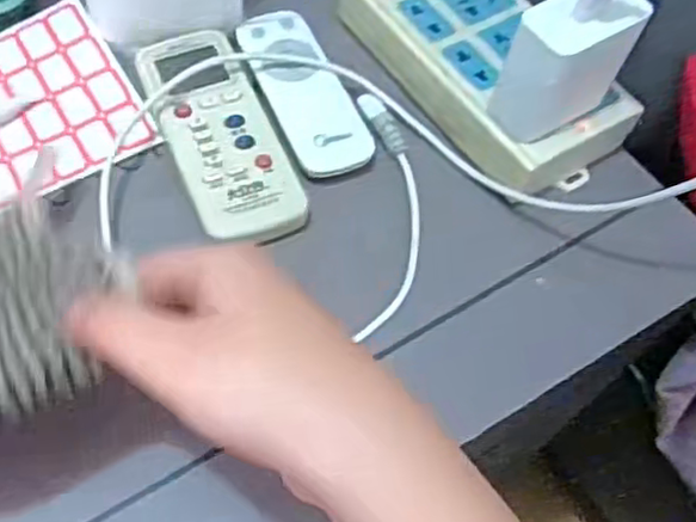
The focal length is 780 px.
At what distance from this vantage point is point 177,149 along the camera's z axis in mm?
406

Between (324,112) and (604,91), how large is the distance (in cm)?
13.7

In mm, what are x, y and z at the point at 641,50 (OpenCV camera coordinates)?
(145, -104, 442)

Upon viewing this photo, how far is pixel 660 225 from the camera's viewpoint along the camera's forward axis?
42.6 centimetres

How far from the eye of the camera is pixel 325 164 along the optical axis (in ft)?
1.370

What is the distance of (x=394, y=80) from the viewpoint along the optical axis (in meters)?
0.457

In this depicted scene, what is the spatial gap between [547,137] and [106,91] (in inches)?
9.18

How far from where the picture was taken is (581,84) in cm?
40.2

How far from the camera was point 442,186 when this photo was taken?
0.430 metres

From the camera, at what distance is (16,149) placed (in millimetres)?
409

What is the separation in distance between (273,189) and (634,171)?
18.9cm

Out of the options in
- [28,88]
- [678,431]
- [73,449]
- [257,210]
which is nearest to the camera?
[73,449]

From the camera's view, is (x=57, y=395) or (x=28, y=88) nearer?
(x=57, y=395)

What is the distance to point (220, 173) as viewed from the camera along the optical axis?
40.0 cm

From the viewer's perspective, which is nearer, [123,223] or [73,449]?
[73,449]

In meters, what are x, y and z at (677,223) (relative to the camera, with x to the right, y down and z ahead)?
(0.160, -0.016, 0.427)

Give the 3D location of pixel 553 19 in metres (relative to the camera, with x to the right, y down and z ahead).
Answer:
(0.087, -0.104, 0.377)

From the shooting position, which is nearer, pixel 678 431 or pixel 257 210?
pixel 257 210

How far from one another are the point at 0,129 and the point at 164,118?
93mm

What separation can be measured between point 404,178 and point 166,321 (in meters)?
0.213

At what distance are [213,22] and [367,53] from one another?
0.088 metres

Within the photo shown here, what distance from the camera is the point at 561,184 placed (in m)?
0.434

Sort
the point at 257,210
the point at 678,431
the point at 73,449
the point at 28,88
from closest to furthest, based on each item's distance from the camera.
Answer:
the point at 73,449
the point at 257,210
the point at 28,88
the point at 678,431
